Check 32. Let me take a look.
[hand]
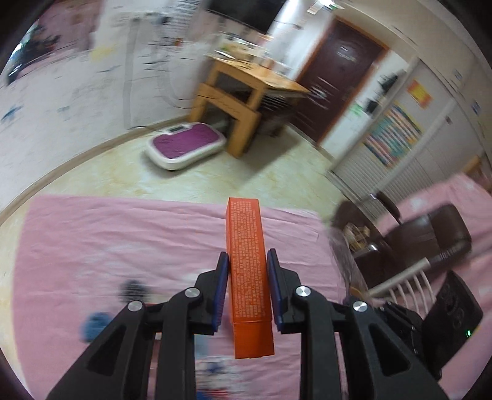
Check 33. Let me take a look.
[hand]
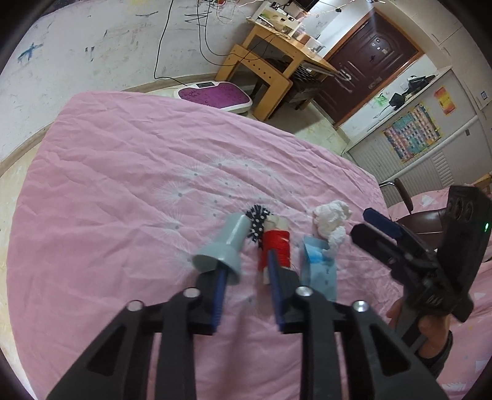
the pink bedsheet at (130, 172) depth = 11.6 centimeters
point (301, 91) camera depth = 131.5 centimeters
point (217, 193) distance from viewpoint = 14.5 centimeters
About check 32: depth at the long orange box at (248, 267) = 11.5 centimeters
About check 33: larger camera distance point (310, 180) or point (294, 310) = Point (310, 180)
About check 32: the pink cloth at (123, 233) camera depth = 21.4 centimeters
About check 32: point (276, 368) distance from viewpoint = 18.5 centimeters
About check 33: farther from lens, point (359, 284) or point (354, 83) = Point (354, 83)
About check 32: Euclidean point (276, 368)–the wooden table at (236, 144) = 161.3 centimeters
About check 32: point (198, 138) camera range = 143.1 centimeters
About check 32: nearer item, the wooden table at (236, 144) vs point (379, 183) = The wooden table at (236, 144)
